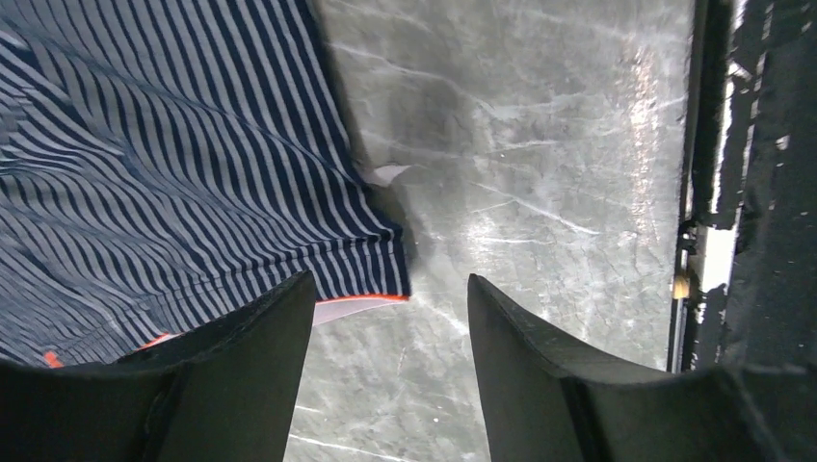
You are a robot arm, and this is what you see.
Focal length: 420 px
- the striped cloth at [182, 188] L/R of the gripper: left
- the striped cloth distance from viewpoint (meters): 0.193
